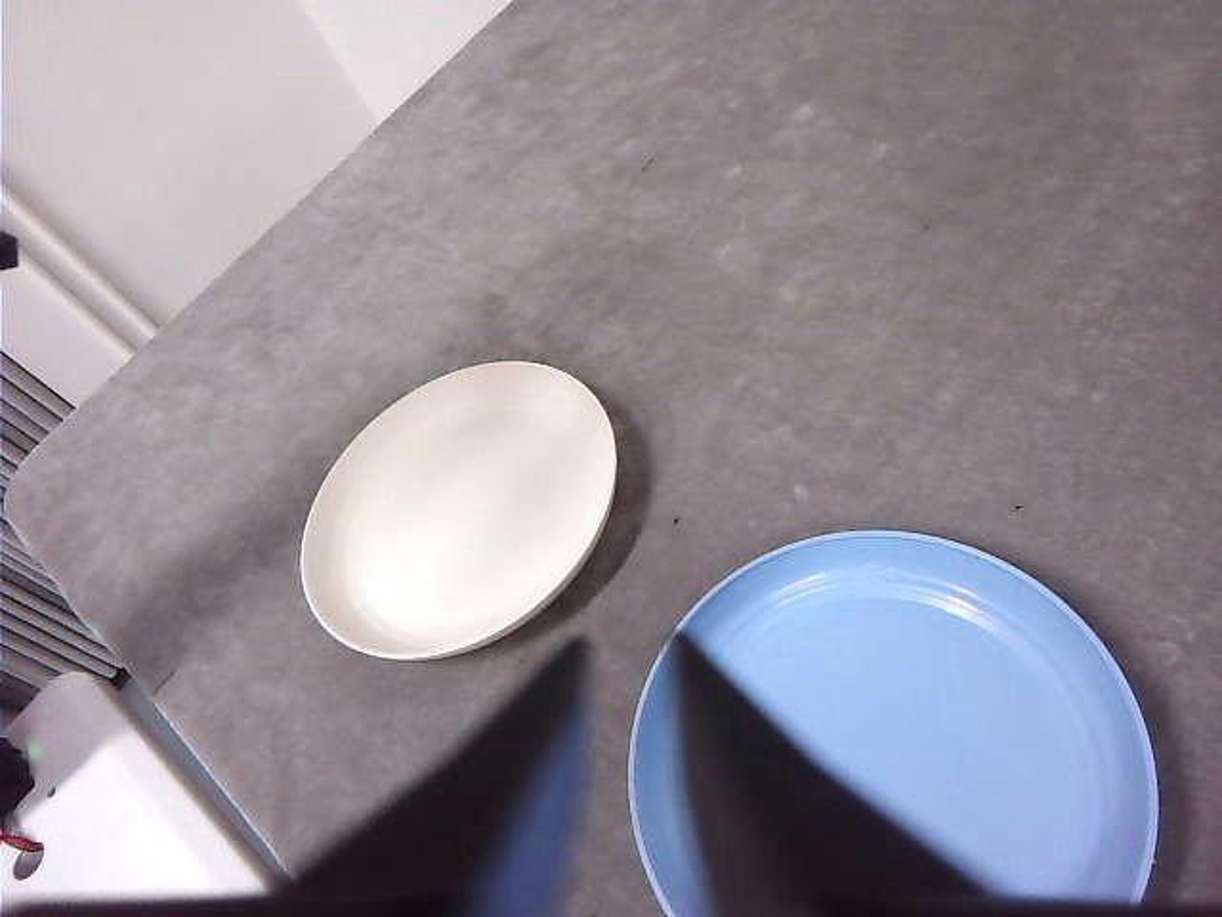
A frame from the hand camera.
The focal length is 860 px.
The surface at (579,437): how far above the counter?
1.6cm

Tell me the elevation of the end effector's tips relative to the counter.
26.9cm

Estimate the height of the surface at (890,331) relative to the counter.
0.0cm

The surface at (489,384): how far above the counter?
1.8cm

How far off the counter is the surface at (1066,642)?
1.6cm

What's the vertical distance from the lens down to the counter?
38.0cm

